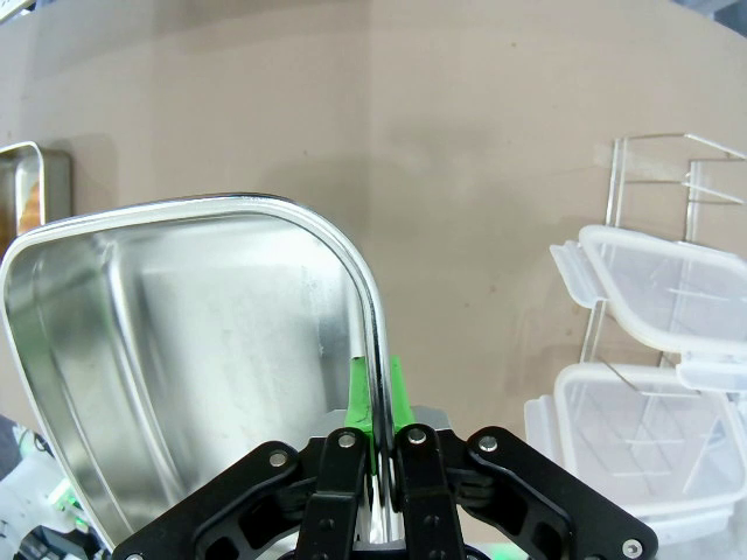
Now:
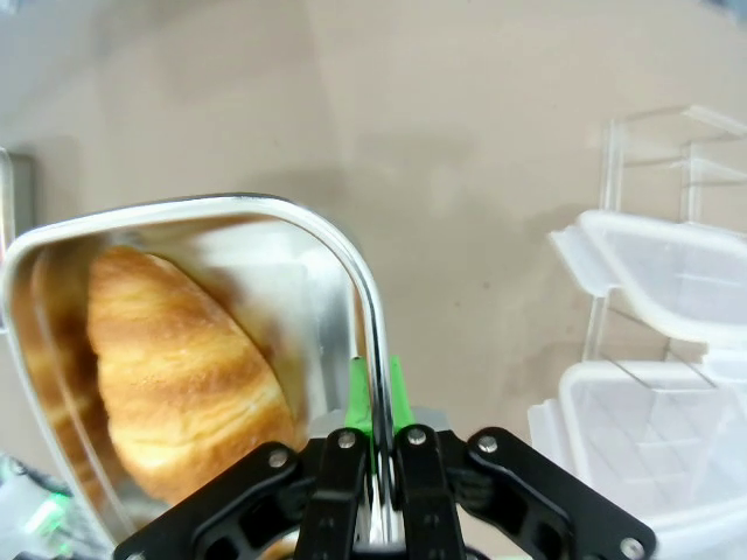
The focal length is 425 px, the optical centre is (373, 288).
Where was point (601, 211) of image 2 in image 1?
[601, 226]
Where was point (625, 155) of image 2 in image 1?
[626, 173]
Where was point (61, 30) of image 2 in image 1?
[95, 31]
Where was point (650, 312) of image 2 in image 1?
[632, 325]
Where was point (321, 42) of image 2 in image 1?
[349, 58]
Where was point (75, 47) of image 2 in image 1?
[110, 48]
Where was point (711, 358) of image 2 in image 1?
[684, 369]
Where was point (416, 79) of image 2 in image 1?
[436, 97]
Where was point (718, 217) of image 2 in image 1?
[715, 234]
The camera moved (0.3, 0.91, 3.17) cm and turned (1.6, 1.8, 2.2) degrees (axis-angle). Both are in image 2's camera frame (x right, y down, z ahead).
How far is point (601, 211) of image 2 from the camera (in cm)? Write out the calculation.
Match in image 1: (601, 226)
Lens distortion: too large to triangulate
Depth by eye ~ 30.2 cm
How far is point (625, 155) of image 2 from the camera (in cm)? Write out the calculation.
Match in image 1: (626, 173)
Lens distortion: too large to triangulate
Depth by eye ~ 29.2 cm
